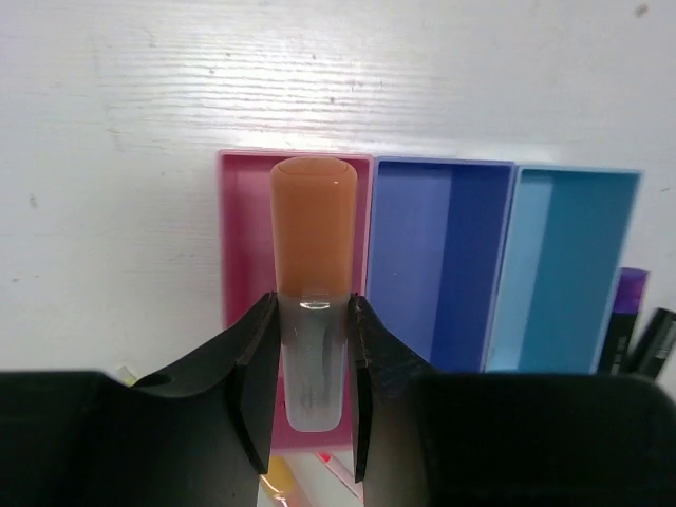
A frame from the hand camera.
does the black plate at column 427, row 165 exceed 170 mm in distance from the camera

black plate not visible

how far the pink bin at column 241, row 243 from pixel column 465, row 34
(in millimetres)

195 mm

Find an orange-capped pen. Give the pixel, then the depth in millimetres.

column 313, row 227, 124 mm

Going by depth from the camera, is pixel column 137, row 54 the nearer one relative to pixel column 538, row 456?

no

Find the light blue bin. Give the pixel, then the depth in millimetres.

column 565, row 275, 276 mm

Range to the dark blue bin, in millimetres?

293 mm

